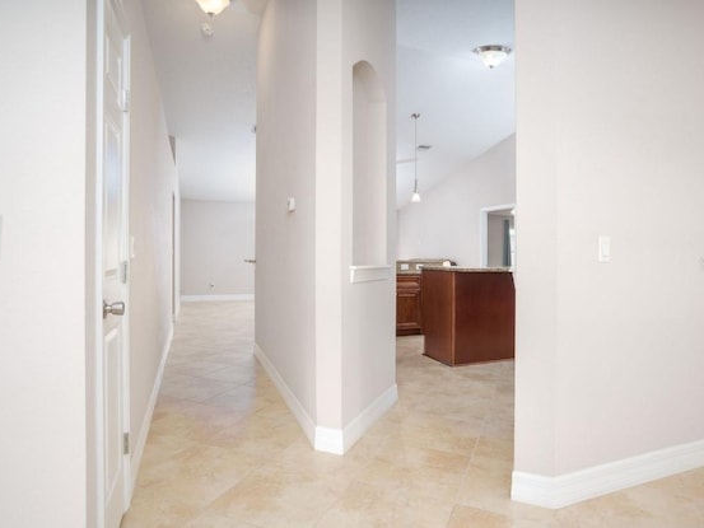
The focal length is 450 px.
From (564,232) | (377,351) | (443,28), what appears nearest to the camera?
(564,232)

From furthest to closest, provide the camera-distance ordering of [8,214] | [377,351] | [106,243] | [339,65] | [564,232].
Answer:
[377,351], [339,65], [564,232], [106,243], [8,214]

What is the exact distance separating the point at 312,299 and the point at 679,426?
6.37 feet

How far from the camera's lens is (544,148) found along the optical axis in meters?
1.86

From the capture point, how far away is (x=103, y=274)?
1.40m

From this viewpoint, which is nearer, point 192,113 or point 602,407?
point 602,407

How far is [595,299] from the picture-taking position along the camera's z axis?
6.37 feet

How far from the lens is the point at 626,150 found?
2007 millimetres

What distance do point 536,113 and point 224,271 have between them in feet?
33.7

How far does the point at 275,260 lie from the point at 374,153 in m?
1.14

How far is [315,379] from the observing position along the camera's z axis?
2489 millimetres

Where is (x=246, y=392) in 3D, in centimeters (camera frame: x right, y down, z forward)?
(-82, 100, 350)

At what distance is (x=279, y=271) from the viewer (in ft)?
11.1

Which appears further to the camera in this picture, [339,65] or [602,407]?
[339,65]

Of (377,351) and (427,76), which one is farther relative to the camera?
(427,76)

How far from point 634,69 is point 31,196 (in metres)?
2.38

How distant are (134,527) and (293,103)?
243 centimetres

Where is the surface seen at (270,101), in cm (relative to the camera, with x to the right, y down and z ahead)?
(-68, -136, 373)

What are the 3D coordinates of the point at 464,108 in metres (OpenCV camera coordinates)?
(1.71, -2.36, 6.78)

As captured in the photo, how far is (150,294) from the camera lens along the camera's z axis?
10.2ft

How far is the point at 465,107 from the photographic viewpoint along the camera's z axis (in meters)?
6.75

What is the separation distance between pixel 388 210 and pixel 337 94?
3.12 feet

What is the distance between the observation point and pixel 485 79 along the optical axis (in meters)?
5.89
